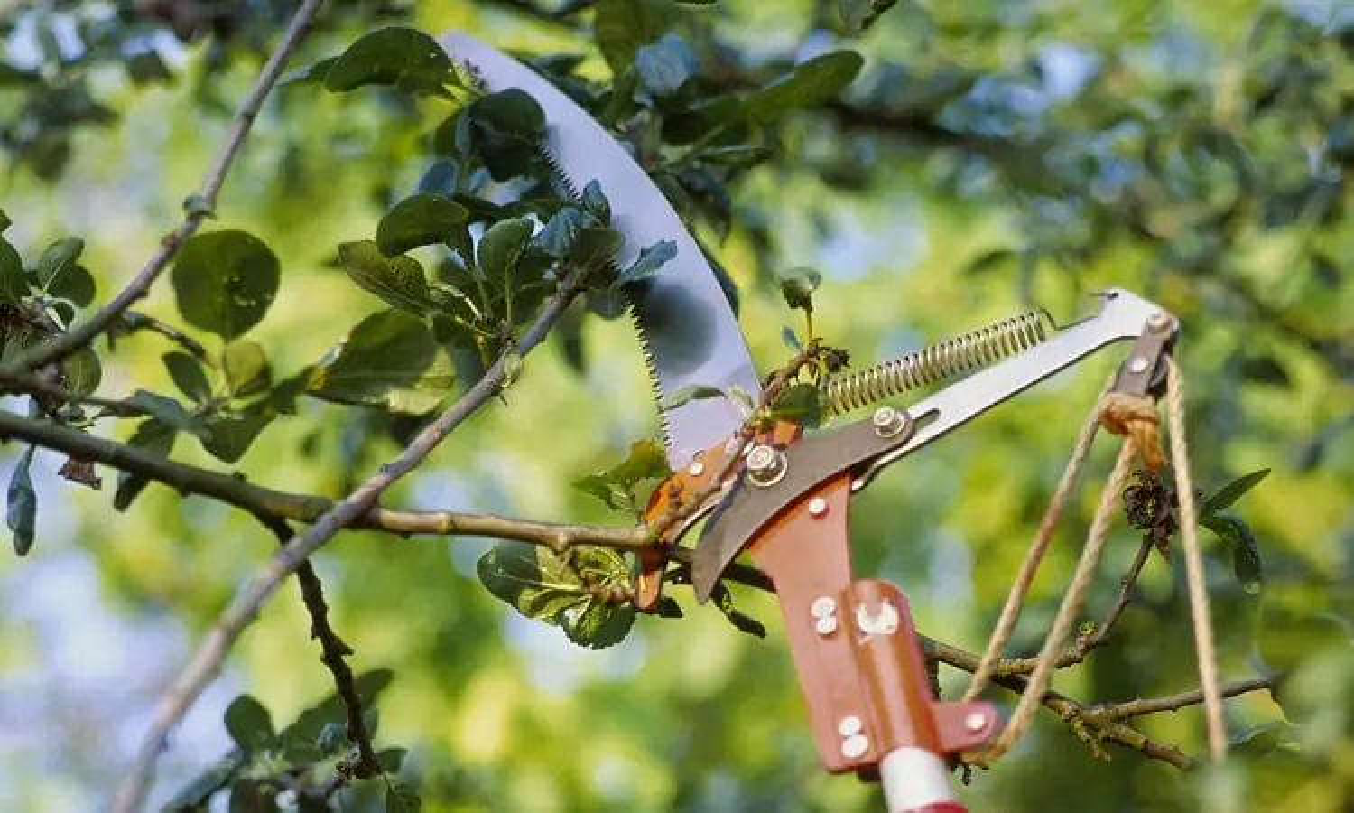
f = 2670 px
How much is the width of the curved saw blade seen at (x=643, y=219)? [centimeters]
5 cm
What's the biggest dimension of the coiled metal spring seen at (x=937, y=362)? [centimeters]
13 cm
Which one's nearer, the tree branch seen at (x=309, y=544) or the curved saw blade seen at (x=643, y=219)?
the tree branch
